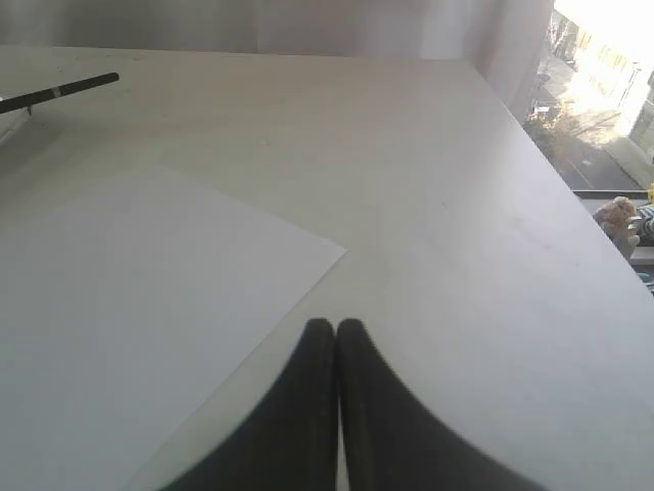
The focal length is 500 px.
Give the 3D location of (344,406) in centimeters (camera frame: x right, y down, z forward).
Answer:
(0.4, 3.5, 9.7)

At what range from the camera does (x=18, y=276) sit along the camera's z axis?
1.066 ft

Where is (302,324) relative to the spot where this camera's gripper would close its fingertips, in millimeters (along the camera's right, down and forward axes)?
(-15, 29, 191)

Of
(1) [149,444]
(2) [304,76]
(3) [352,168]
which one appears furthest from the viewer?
(2) [304,76]

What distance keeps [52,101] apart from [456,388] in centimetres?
48.8

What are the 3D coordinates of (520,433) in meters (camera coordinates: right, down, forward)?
(0.101, 0.109, 0.263)

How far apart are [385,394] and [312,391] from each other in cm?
1.2

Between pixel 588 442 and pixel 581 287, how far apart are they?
0.13 m

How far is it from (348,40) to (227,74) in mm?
226

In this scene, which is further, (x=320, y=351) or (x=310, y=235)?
(x=310, y=235)

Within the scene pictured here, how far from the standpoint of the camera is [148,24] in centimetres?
72.8

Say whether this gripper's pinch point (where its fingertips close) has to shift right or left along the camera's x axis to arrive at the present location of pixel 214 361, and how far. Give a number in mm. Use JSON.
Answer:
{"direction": "left", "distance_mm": 64}

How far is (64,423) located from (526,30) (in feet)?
2.46

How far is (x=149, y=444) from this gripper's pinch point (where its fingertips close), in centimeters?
16.6

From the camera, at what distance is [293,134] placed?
1.684ft

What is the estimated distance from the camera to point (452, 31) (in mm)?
755

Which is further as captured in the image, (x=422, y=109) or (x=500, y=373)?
(x=422, y=109)

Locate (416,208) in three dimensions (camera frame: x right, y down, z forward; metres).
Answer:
(0.077, -0.013, 0.422)

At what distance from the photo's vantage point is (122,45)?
741mm

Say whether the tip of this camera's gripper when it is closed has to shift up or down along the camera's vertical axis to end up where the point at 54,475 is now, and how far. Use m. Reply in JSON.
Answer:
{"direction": "down", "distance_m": 0.079}

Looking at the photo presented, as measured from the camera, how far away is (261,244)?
0.37 meters

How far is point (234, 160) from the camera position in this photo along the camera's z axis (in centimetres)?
46.4

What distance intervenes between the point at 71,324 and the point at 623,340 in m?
0.34

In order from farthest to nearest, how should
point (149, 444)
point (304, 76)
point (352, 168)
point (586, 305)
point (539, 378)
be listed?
point (304, 76) > point (352, 168) > point (586, 305) > point (539, 378) > point (149, 444)

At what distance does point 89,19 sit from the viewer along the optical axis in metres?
0.71

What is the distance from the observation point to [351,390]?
0.09 metres

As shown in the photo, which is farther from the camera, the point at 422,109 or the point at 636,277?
the point at 422,109
